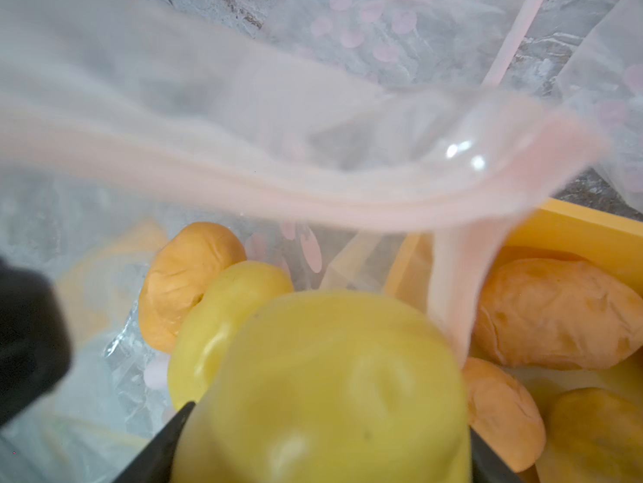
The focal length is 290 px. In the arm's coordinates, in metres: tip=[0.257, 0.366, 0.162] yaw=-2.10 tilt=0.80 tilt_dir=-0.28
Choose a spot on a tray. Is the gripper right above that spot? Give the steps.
Tray: at (619, 246)
Where the gripper would land: (362, 377)
Offset right in the image ≈ 0.150 m
Offset up in the image ≈ 0.072 m
Image right, in the arm's axes = (cos(yaw), sin(yaw)) = (cos(-2.10), sin(-2.10)) = (-0.505, -0.863)
Image up, in the arm's axes = (-sin(yaw), cos(yaw)) = (0.863, -0.505)
Move = offset right * image right + offset up * image up = 0.150 * (-0.505, -0.863) + 0.072 * (0.863, -0.505) = (-0.014, -0.166) m
Target = tip + move = (0.257, 0.366) + (-0.014, -0.166) = (0.243, 0.200) m
Distance to move = sqrt((-0.014)^2 + (-0.166)^2) = 0.167 m
Lined up (within 0.02 m)? 0.167 >= 0.02, so no
